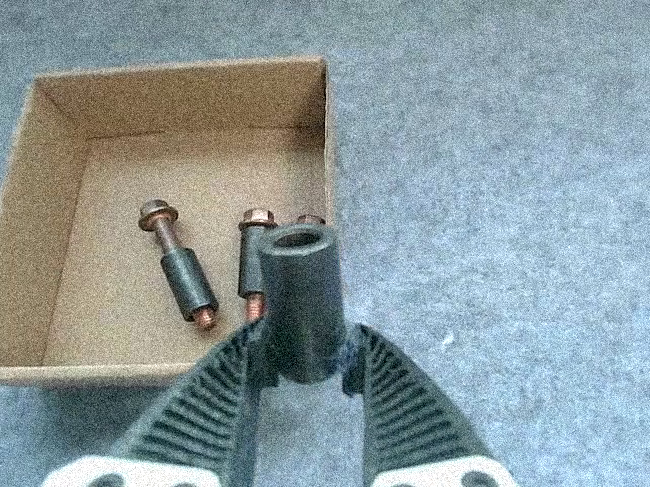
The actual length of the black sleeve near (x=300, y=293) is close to 3.9 cm.
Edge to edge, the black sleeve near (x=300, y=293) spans 1.8 cm.
